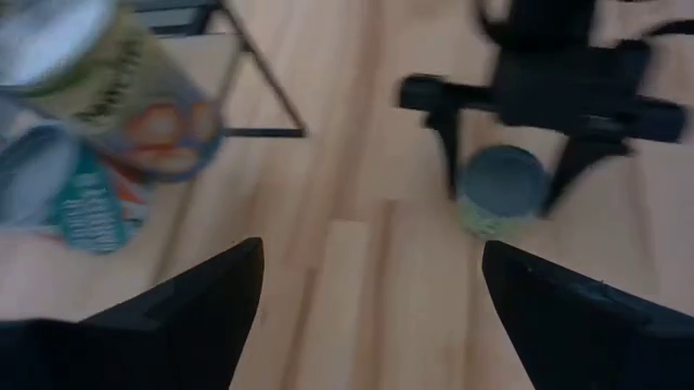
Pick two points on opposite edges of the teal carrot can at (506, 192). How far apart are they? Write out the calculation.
True span: about 6.4 cm
Edge pixels: (458, 192), (545, 192)
Span in the image = 545 - 458 = 87 px
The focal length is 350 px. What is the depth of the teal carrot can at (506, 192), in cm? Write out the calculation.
Distance from the camera = focal length * true span / span in the image = 350 * 6.4 / 87 = 25.7 cm
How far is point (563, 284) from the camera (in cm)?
7.6
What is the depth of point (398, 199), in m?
0.344
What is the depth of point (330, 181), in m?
0.370
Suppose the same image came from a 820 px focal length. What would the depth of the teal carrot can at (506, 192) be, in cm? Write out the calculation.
Distance from the camera = focal length * true span / span in the image = 820 * 6.4 / 87 = 60.3 cm
